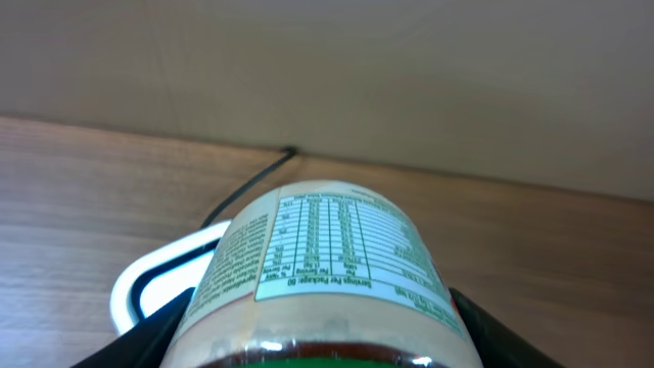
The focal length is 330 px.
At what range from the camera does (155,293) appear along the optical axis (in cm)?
16.8

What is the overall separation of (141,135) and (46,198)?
8.7 cm

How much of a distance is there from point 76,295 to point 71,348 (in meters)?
0.03

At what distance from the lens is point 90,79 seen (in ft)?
0.79

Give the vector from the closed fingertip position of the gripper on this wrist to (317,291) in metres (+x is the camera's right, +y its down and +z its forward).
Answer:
(-0.001, -0.016, -0.037)

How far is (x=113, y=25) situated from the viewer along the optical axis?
197mm

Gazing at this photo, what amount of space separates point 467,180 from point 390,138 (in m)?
0.12

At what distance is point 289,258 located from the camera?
0.219 feet

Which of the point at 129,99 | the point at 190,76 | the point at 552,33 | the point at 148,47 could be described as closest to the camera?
the point at 552,33

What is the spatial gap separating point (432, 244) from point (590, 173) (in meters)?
0.19

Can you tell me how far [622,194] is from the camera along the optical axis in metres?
0.39

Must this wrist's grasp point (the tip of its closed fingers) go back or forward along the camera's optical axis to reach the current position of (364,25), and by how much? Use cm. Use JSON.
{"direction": "forward", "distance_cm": 9.5}

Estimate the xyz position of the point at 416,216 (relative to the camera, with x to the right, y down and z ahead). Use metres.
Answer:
(0.090, 0.032, 0.322)

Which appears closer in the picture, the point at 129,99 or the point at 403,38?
the point at 403,38

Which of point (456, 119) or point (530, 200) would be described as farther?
point (530, 200)

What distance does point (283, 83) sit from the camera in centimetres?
23.8

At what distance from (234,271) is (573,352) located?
1.170 feet

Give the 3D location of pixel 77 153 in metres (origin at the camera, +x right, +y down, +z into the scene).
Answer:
(-0.208, -0.025, 0.277)

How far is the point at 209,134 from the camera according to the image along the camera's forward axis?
30.1cm

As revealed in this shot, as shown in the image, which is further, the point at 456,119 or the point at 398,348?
the point at 456,119

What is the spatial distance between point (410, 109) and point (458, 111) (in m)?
0.04

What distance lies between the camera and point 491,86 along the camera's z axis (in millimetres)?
232

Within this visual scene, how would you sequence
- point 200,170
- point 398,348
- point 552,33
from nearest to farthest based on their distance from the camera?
point 398,348, point 552,33, point 200,170

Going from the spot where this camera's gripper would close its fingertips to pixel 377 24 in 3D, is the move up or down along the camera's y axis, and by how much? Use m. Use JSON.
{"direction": "up", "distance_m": 0.126}

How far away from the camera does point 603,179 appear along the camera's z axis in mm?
353

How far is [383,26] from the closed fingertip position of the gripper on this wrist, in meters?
0.16

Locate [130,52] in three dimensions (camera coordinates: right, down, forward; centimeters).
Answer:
(-12.7, -8.6, 21.6)
